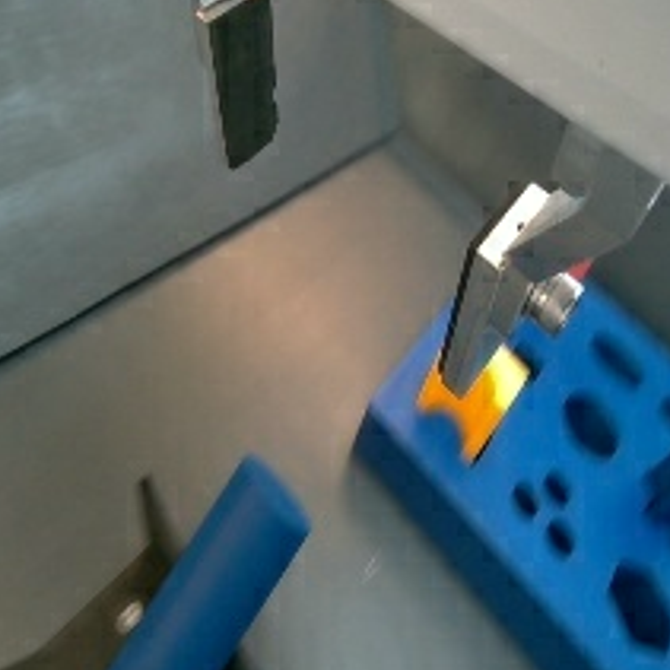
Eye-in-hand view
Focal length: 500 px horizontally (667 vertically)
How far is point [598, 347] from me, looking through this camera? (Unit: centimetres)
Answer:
42.7
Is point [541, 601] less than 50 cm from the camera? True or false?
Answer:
True.
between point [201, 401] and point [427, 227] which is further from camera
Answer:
point [427, 227]
